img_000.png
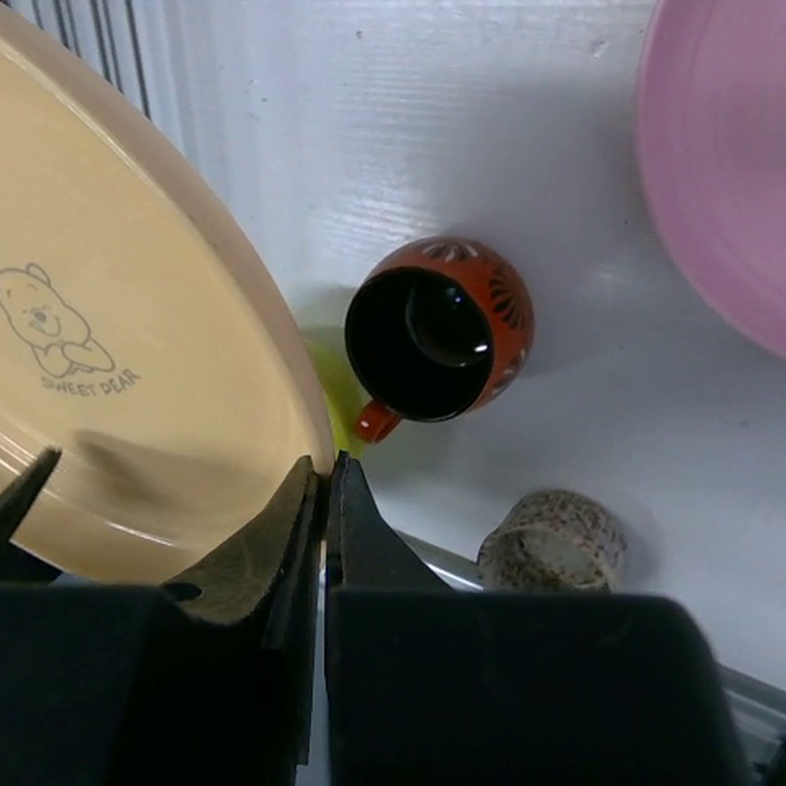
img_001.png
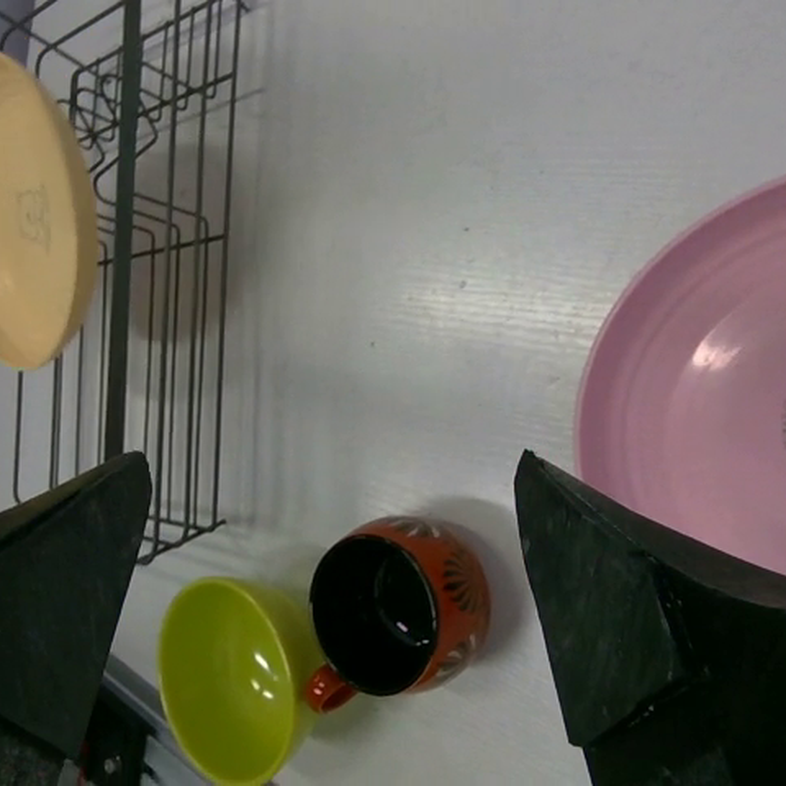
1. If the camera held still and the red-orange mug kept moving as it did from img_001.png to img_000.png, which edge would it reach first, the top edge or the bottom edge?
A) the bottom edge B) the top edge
B) the top edge
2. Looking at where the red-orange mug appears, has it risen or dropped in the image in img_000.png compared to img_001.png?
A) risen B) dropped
A) risen
